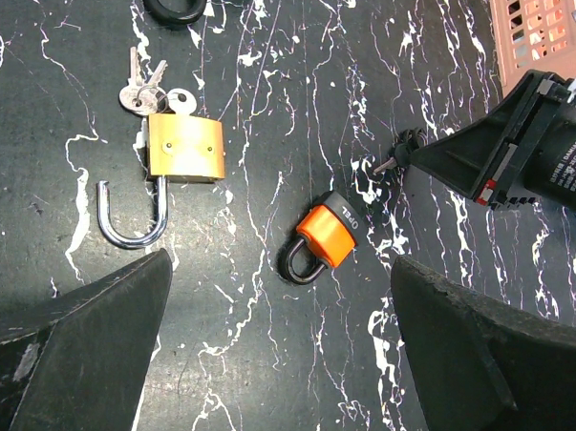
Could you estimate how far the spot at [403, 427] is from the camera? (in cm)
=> 31.4 centimeters
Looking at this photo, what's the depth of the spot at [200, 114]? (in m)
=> 0.258 meters
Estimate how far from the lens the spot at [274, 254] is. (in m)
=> 0.273 meters
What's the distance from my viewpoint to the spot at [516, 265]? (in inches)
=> 17.4 inches
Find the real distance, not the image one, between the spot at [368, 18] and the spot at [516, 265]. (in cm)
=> 32.6 centimeters
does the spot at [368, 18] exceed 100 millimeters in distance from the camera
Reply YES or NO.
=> YES
